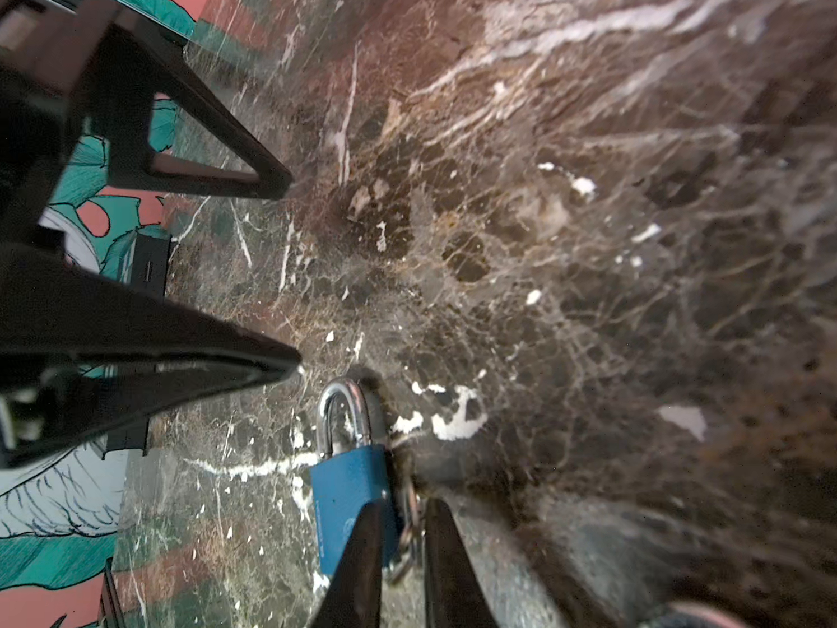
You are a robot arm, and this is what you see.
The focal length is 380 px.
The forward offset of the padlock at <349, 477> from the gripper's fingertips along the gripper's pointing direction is 3 cm.
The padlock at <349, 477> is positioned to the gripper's left.
